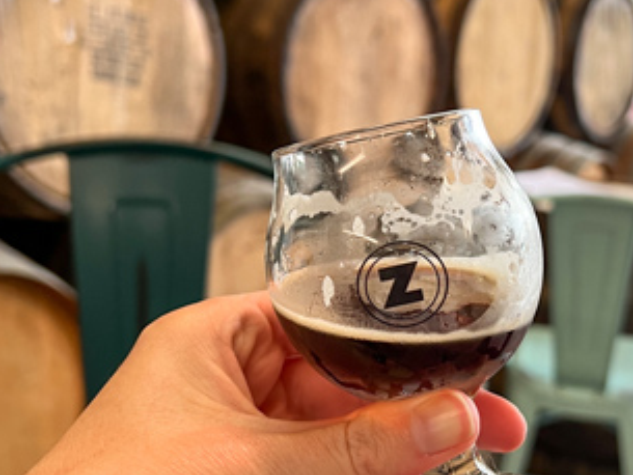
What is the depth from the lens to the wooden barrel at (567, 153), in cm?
306.6
